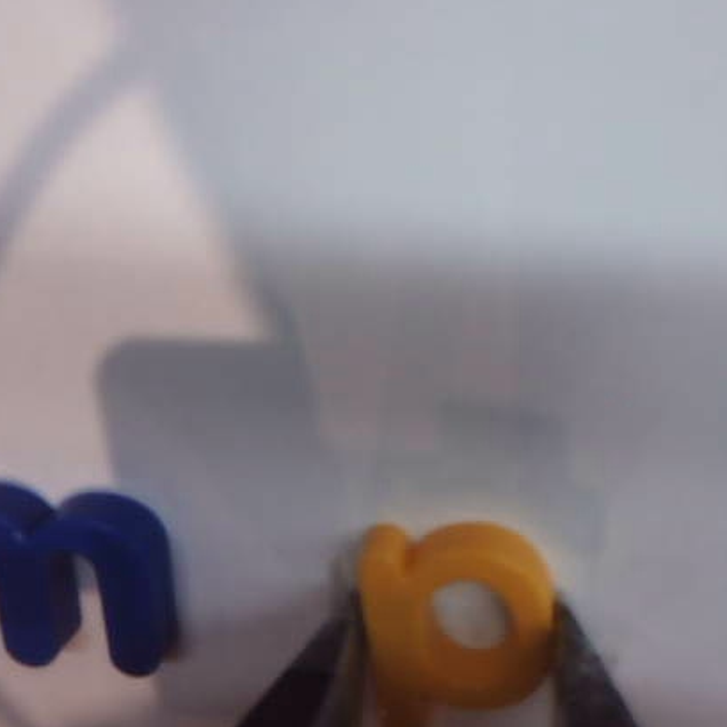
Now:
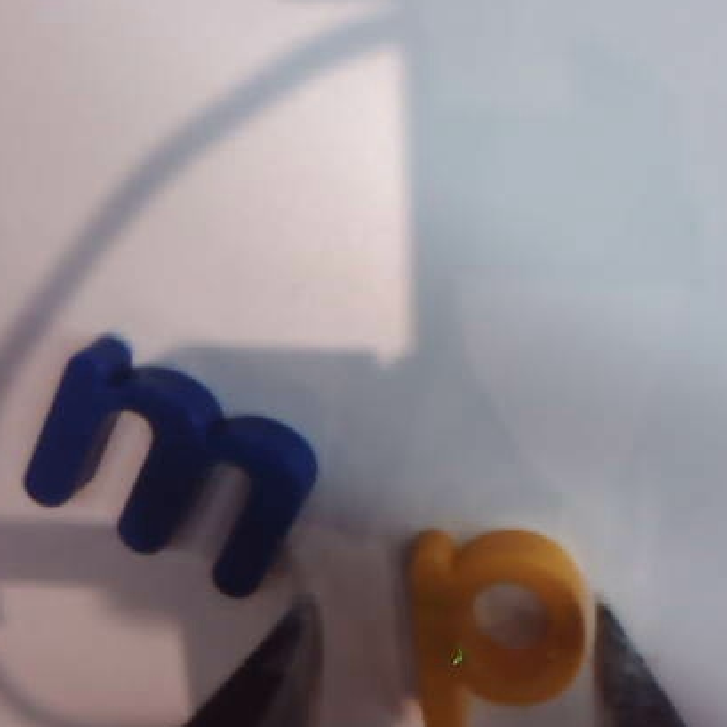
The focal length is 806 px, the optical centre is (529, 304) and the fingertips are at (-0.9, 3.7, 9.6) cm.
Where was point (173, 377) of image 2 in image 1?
out of view
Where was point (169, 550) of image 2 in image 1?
[64, 653]
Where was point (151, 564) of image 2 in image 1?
[56, 670]
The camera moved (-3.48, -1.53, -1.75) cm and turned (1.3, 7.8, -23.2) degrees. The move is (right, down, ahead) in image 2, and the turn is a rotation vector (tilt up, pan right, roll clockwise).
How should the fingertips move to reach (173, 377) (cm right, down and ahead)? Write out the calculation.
In image 1: out of view, so can't triangulate
Depth by eye: about 10.2 cm
Right of the camera = (x - centre x) * depth / focal length = (173 - 529) * 10.2 / 806 = -4.5 cm
Down from the camera = (y - centre y) * depth / focal length = (377 - 304) * 10.2 / 806 = 0.9 cm
From the fingertips = (right, down, depth) - fingertips = (-4.5, 0.9, 10.2) - (-0.9, 3.7, 9.6) = (-3.6, -2.8, 0.6) cm
Is that point where the fingertips would close? no
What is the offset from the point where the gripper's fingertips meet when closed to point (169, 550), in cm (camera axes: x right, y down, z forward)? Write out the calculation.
In image 1: (64, 653)
Lens distortion: small
With the camera's turn undone = (64, 653) rotated by (-1.3, -7.8, 23.2) degrees = (-219, 453)
Shift in x = -219 - 169 = -388 px
Pixels from centre = -219 - 529 = -748 px
Depth = (focal length * move right - pixels from centre * move ahead) / shift = (806 * (-3.48) - (-748) * (-1.75)) / (-388) = (-2804.88 - 1309) / (-388) = -4113.88 / (-388) = 10.6 cm
Right of the camera = (x - centre x) * depth / focal length = (169 - 529) * 10.6 / 806 = -4.7 cm
Down from the camera = (y - centre y) * depth / focal length = (550 - 304) * 10.6 / 806 = 3.2 cm
From the fingertips = (right, down, depth) - fingertips = (-4.7, 3.2, 10.6) - (-0.9, 3.7, 9.6) = (-3.8, -0.5, 1.0) cm
Is that point where the fingertips would close? maybe
